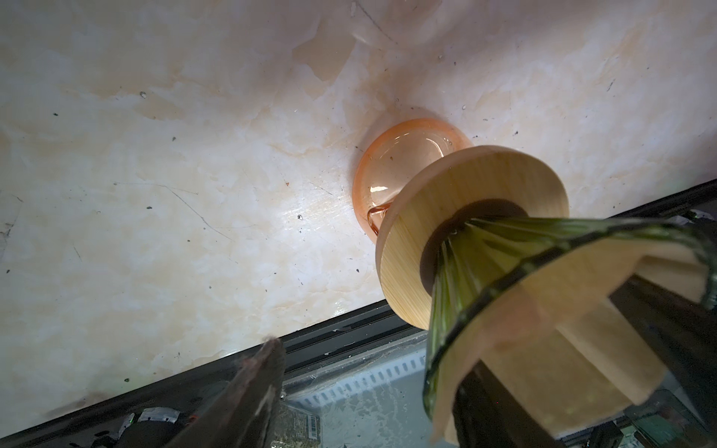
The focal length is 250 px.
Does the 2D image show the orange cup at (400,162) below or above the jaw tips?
above
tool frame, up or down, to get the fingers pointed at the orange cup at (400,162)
up
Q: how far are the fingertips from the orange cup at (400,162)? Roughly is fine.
143 mm
